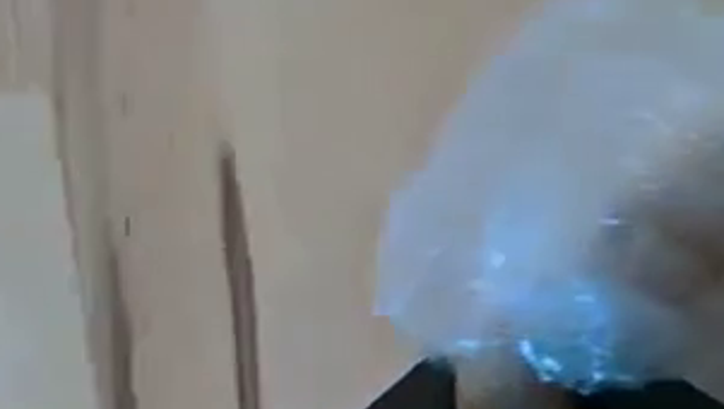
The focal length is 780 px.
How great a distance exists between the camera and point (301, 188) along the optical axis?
0.173m

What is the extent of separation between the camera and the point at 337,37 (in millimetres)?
170

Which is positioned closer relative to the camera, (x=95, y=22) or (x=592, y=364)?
(x=592, y=364)

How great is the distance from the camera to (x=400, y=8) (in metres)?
0.167

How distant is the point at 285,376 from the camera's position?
0.575ft

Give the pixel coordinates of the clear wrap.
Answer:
(511, 359)

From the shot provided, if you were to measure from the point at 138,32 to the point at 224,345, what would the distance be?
0.233 ft

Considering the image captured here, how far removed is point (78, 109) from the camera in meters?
0.183

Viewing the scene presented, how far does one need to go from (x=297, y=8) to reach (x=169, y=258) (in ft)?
0.202

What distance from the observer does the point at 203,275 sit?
0.586ft

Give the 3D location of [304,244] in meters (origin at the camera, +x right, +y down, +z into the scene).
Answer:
(-0.012, 0.009, 0.173)

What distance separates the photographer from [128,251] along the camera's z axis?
0.598ft

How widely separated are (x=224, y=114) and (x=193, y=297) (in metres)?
0.041

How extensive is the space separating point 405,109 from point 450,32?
0.019 meters

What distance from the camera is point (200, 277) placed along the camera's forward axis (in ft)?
0.587

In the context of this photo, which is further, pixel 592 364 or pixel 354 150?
pixel 354 150

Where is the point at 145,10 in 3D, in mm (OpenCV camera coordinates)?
(-46, -41, 179)
